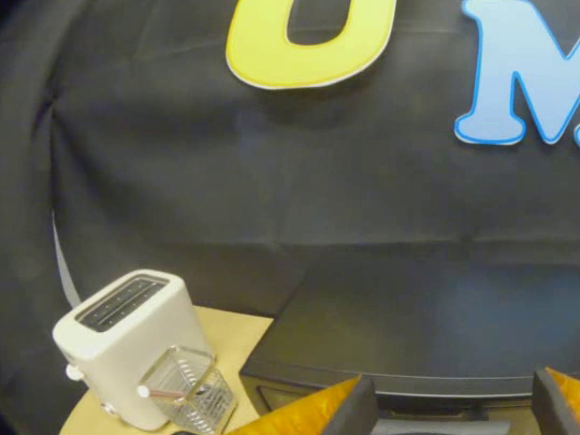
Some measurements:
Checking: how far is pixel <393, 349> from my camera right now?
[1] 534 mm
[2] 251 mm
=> 2
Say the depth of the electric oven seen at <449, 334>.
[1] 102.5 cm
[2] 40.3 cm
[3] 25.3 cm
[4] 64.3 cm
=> 3
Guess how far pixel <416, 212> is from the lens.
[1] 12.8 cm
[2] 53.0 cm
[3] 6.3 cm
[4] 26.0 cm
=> 2
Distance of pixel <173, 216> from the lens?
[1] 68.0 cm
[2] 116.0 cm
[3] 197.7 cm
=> 1
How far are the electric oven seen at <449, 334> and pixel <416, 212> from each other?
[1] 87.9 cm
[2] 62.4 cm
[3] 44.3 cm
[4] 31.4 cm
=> 4
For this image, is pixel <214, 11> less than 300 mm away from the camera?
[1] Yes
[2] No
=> 2
